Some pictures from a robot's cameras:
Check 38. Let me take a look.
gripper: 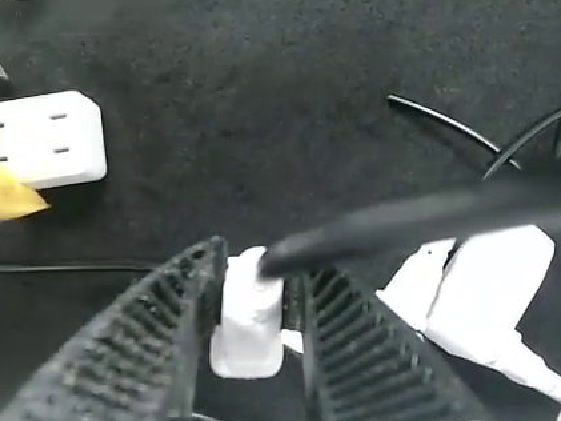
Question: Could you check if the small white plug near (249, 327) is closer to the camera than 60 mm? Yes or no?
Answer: No

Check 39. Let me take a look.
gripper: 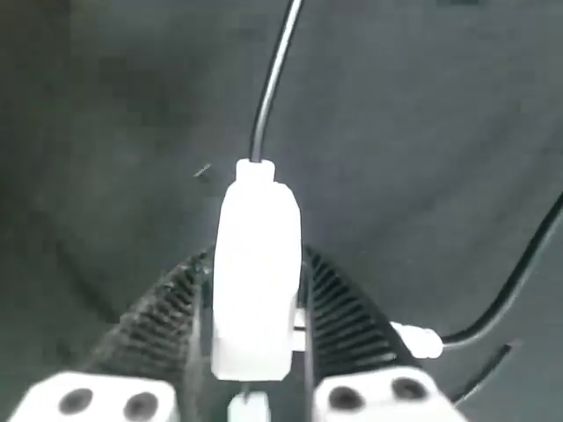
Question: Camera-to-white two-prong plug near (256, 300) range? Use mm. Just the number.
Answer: 115

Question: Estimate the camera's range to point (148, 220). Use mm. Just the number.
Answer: 186

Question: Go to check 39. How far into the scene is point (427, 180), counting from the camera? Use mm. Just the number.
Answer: 197

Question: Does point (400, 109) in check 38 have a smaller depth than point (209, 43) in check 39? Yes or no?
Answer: No

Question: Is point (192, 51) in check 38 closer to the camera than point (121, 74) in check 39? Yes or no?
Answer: No

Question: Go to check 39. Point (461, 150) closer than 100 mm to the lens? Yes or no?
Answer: No

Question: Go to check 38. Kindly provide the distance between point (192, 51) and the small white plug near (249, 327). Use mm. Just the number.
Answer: 145

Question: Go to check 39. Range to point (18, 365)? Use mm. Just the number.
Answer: 205

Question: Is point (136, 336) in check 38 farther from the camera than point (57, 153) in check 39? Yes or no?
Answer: No

